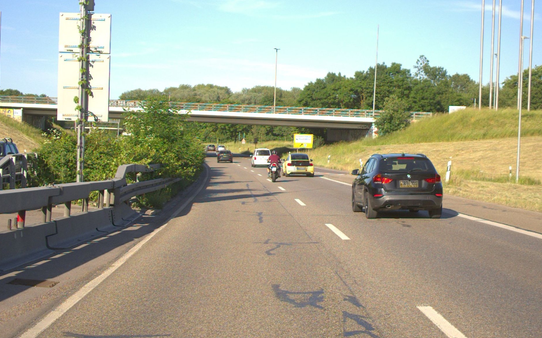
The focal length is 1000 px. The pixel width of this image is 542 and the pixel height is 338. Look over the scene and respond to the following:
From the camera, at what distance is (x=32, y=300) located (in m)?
10.0

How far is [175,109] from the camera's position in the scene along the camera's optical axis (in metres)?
35.0

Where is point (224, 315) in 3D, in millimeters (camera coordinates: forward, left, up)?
(9349, 440, -1369)

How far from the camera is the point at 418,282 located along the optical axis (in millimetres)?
11728

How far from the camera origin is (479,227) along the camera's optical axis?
66.5 ft

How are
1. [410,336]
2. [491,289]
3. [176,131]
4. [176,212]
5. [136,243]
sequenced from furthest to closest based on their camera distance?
[176,131], [176,212], [136,243], [491,289], [410,336]

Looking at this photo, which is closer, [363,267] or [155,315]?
[155,315]

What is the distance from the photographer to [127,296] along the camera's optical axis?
10.5m

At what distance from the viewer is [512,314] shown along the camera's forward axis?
9.43 metres

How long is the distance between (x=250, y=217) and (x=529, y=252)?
9288 mm

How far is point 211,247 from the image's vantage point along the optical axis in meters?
16.0

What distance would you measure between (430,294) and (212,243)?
21.6ft

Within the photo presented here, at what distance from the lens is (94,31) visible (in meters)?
25.4

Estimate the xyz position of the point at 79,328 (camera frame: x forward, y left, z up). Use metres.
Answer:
(8.58, 1.64, -1.37)

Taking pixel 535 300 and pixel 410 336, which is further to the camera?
pixel 535 300

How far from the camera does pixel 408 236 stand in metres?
18.3

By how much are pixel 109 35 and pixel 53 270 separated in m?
14.2

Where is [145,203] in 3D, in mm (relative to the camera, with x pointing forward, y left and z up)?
(25545, 3218, -885)

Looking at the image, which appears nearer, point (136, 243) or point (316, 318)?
point (316, 318)

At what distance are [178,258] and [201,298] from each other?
158 inches

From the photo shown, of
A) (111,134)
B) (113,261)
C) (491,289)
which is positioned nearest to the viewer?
(491,289)

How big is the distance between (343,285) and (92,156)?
49.8ft

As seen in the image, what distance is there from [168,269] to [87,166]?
1457 centimetres
